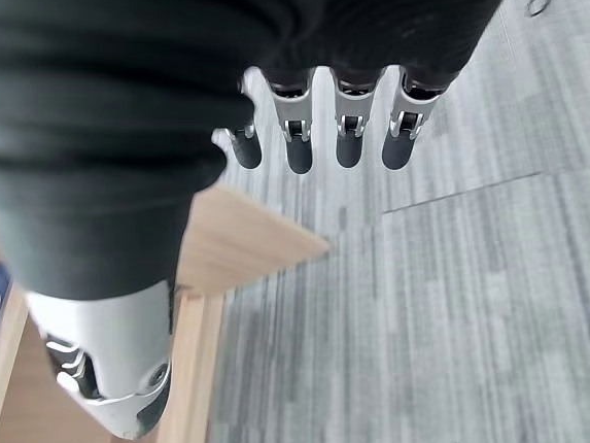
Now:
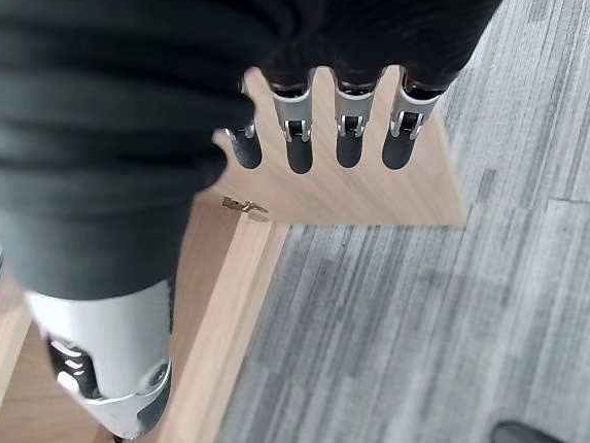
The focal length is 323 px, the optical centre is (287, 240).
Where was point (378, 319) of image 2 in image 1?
[299, 344]
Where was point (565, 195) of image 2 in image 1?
[387, 210]
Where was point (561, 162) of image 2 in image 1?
[379, 190]
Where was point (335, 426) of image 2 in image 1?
out of view
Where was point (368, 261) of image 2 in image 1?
[282, 301]
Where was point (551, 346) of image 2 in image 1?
[409, 317]
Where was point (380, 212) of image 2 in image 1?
[269, 259]
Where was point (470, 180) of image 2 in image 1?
[331, 220]
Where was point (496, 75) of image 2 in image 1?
[329, 148]
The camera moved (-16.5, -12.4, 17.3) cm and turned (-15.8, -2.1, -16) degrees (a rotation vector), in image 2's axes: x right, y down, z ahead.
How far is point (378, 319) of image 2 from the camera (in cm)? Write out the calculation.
Same point in image 1: (299, 344)
Lens distortion: small
Without the rotation = (299, 344) rotated by (15.8, 2.1, 16) degrees = (294, 254)
Disparity in x = 294 - 378 = -84 px
Pixels from centre = 294 - 287 = 7 px
Depth = (focal length · move right - pixels from centre · move ahead) / disparity = (323 · (-16.5) - 7 · 17.3) / (-84) = (-5329.5 - 121.1) / (-84) = -5450.6 / (-84) = 64.9 cm
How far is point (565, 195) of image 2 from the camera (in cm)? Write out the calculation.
Same point in image 1: (387, 210)
Lens distortion: small
Without the rotation = (387, 210) rotated by (15.8, 2.1, 16) degrees = (423, 149)
Disparity in x = 423 - 565 = -142 px
Pixels from centre = 423 - 287 = 136 px
Depth = (focal length · move right - pixels from centre · move ahead) / disparity = (323 · (-16.5) - 136 · 17.3) / (-142) = (-5329.5 - 2352.8) / (-142) = -7682.3 / (-142) = 54.1 cm
